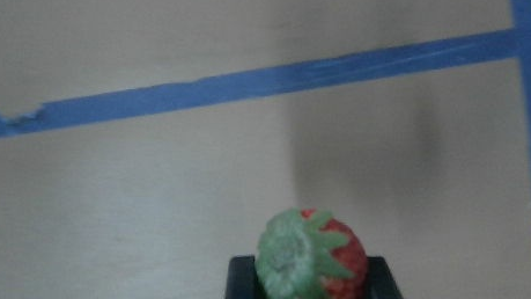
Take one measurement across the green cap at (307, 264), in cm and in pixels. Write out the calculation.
Real size ≈ 2.2 cm
Edges: (258, 276), (336, 258)
Apparent size = √((336 - 258)² + (276 - 258)²) = 80 px
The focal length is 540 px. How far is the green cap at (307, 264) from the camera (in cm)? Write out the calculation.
Depth = focal length × real size / apparent size = 540 × 2.2 / 80 = 14.8 cm
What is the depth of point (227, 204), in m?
0.19
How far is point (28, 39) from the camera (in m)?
0.19
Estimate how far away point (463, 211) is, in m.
0.19
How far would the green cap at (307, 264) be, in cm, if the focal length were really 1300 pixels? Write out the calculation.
Depth = focal length × real size / apparent size = 1300 × 2.2 / 80 = 35.8 cm
